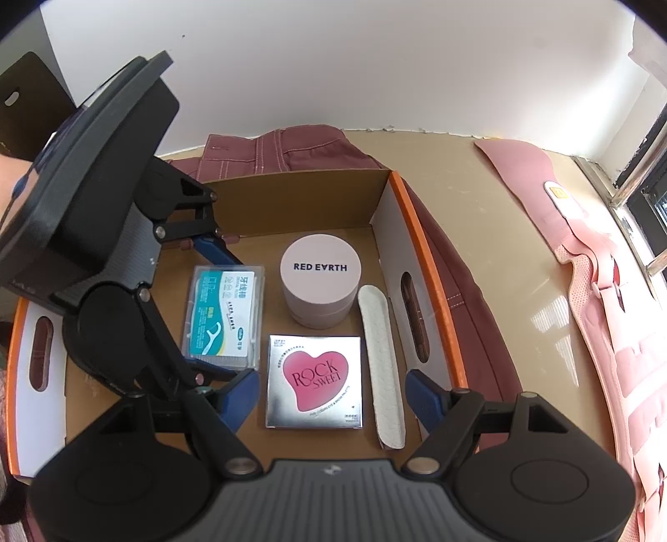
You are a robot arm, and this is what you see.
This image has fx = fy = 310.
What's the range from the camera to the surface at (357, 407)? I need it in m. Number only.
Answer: 0.202
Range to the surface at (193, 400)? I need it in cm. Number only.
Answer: 8.2
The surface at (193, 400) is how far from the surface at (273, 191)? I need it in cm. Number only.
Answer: 19.0
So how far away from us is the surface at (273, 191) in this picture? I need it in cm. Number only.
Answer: 23.2
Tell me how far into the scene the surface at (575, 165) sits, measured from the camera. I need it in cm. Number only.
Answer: 39.2
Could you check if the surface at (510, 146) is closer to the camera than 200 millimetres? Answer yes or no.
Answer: No
